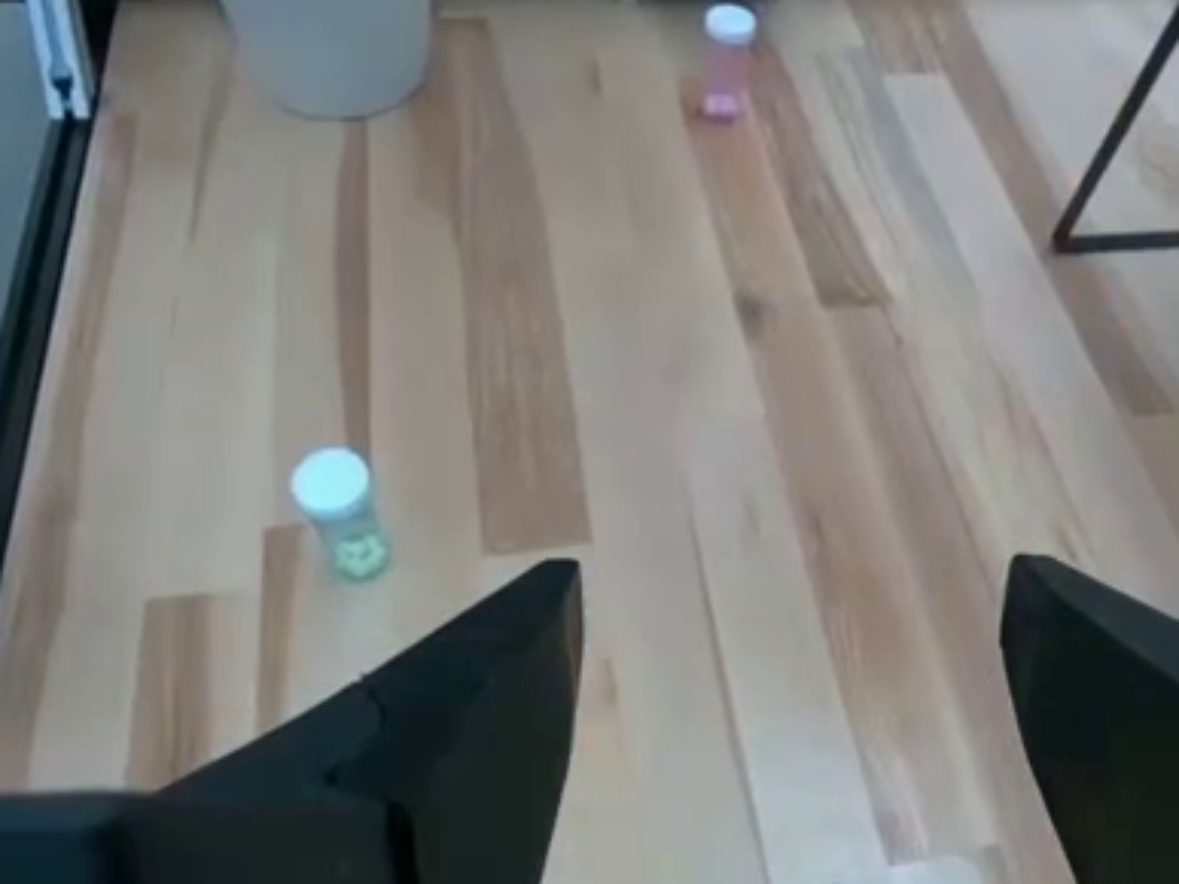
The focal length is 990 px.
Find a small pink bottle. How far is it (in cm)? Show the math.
Position in the image: (729, 19)
Opposite edges: (725, 120), (730, 5)
Size in pixels = √((730 − 725)² + (120 − 5)²) = 115 px
Physical size ≈ 6.3 cm
Depth = focal length × physical size / size in pixels = 990 × 6.3 / 115 = 54.2 cm
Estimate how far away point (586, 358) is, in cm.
47.1
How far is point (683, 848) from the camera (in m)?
0.353
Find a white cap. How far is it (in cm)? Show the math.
Position in the image: (330, 477)
Opposite edges: (290, 484), (370, 484)
Size in pixels = 370 − 290 = 80 px
Physical size ≈ 2.7 cm
Depth = focal length × physical size / size in pixels = 990 × 2.7 / 80 = 33.4 cm
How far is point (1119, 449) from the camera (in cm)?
47.2
